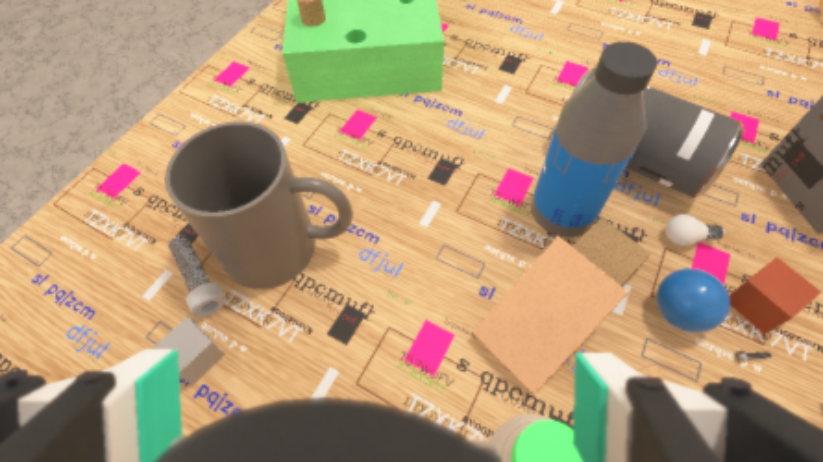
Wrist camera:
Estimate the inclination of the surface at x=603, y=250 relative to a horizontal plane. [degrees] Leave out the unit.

0

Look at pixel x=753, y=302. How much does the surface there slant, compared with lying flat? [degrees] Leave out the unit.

89

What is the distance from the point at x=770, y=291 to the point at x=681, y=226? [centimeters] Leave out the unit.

7

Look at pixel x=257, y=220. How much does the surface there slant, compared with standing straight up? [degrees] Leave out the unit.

0

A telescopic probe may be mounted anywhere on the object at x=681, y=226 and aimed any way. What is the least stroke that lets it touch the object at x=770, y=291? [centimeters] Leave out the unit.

3

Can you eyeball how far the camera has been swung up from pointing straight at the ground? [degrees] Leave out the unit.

30

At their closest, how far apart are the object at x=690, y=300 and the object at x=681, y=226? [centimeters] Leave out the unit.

3

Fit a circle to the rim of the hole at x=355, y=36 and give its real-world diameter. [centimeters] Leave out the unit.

2

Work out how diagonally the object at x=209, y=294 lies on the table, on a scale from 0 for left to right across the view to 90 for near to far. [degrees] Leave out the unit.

55

